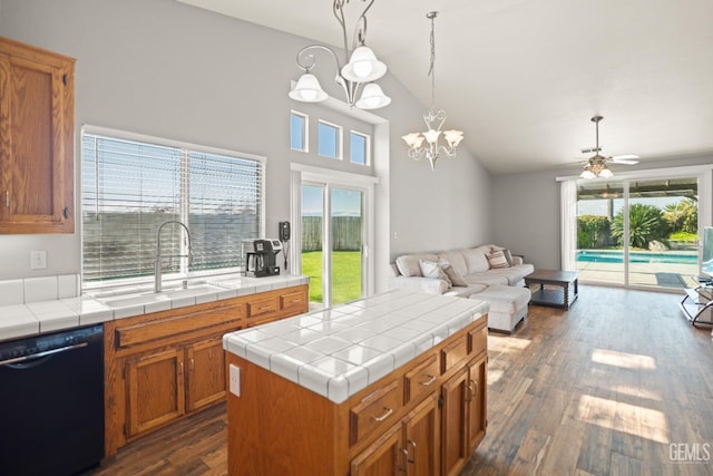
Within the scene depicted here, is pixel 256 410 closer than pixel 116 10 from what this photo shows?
Yes

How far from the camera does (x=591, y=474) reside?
1873 millimetres

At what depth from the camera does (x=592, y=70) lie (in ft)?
13.9

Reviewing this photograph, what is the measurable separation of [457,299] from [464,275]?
4076 mm

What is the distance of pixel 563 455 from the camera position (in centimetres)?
203

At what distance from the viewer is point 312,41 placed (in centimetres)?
381

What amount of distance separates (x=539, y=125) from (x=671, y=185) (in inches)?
126

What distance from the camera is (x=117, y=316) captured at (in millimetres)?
1910

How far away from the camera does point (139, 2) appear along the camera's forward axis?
2.52m

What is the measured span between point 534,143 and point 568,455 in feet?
18.8

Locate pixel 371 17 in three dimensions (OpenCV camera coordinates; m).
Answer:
(0.15, -2.21, 3.46)

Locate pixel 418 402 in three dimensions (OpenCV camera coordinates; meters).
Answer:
(0.25, 0.66, 1.38)

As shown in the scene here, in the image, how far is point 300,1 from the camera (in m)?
2.94

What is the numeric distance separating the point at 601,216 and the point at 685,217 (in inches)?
51.2

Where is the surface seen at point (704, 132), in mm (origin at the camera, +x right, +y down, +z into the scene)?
(5424, -1649, 5383)

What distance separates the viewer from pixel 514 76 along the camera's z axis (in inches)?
180

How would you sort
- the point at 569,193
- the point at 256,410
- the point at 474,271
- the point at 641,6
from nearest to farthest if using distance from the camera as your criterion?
the point at 256,410 → the point at 641,6 → the point at 474,271 → the point at 569,193

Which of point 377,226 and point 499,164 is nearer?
point 377,226

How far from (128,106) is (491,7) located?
3.43m

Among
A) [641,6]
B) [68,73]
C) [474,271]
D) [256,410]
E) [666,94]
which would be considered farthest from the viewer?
[474,271]

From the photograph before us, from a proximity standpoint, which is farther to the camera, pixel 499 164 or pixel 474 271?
pixel 499 164

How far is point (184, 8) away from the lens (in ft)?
9.06

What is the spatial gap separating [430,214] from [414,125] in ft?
4.92
